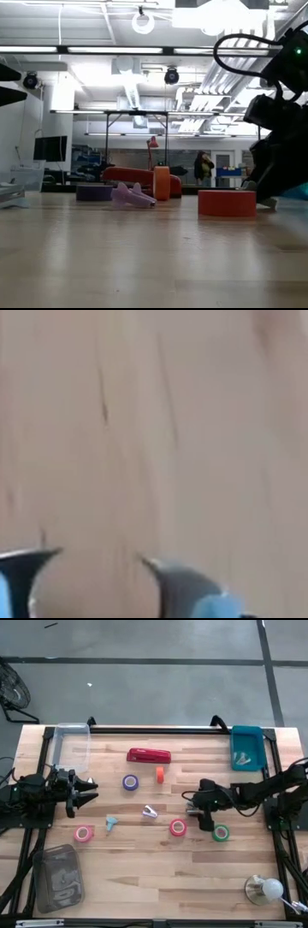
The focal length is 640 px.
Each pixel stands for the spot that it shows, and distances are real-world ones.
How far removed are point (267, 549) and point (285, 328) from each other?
0.061 meters

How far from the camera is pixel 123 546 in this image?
0.442ft

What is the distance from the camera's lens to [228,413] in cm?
15.7

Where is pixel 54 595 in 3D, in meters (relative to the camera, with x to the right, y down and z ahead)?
(-0.020, 0.026, 0.126)

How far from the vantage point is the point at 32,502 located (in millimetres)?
135

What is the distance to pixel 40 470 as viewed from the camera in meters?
0.139

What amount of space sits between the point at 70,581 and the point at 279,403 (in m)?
0.067

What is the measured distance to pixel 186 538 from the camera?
0.139 metres

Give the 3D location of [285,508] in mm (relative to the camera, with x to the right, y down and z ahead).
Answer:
(28, 10, 148)

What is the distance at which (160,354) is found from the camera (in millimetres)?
161

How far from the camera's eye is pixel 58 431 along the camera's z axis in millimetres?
144

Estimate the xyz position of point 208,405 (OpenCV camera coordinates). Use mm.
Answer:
(12, -13, 156)

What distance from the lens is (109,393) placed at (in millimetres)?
152

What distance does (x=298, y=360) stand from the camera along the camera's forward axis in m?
0.169

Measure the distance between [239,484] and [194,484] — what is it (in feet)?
0.034
